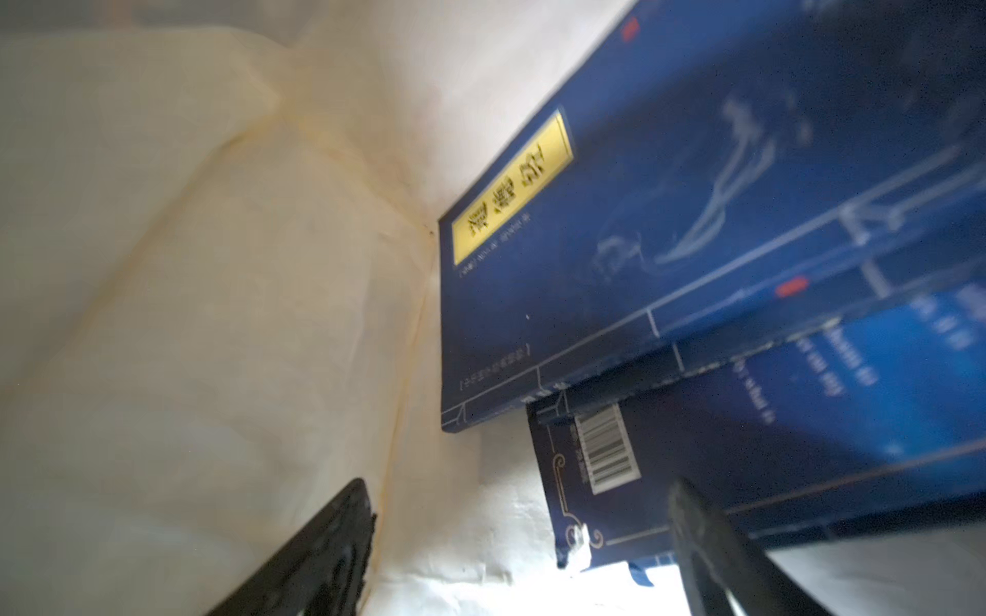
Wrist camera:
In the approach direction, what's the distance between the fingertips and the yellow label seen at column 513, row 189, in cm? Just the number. 12.3
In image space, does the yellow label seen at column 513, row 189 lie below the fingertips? No
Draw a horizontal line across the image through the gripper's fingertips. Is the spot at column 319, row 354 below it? No
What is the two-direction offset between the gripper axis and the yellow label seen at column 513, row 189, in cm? 0.1 to the right and 5.6 up
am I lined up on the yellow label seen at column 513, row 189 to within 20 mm No
